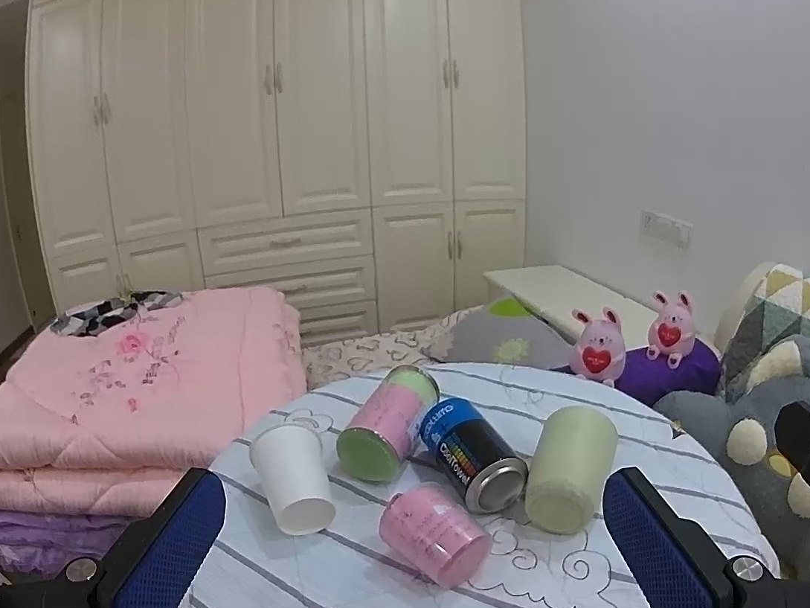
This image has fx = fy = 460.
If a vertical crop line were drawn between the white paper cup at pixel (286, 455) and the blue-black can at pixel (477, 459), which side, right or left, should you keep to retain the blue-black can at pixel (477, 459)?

right

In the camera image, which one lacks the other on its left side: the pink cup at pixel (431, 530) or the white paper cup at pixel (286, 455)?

the white paper cup

